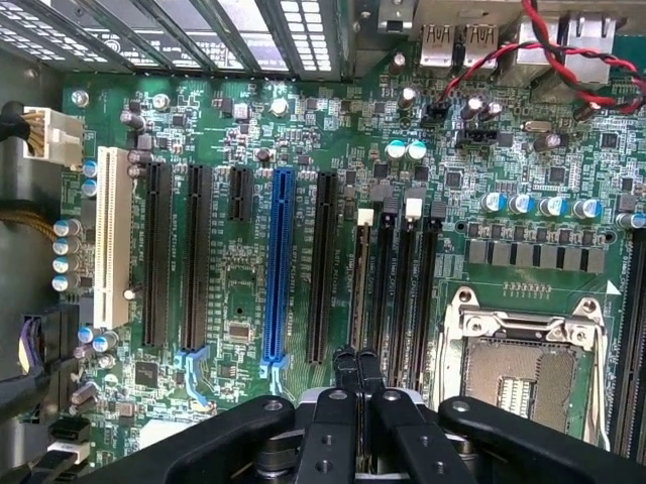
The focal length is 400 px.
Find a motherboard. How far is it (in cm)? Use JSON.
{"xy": [270, 224], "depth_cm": 18.5}
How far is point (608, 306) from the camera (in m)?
0.180
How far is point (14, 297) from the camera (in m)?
0.184
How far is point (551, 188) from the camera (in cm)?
17.9
